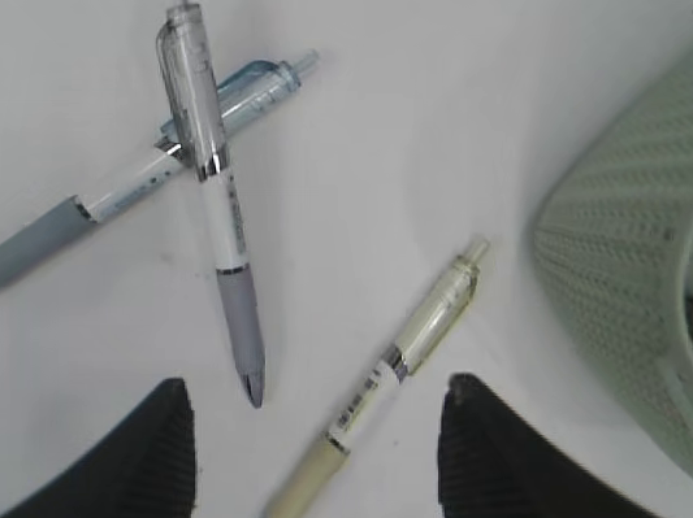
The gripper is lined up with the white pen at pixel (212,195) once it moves 3.2 centimetres to the left and 0.5 centimetres up.
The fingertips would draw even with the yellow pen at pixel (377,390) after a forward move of 9.9 centimetres.
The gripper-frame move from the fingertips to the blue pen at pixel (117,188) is 6.4 centimetres to the left, 0.7 centimetres up and 10.6 centimetres forward.
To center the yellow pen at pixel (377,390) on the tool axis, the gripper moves 2.5 centimetres to the right and 7.2 centimetres down.
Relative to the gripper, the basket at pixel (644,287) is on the right.
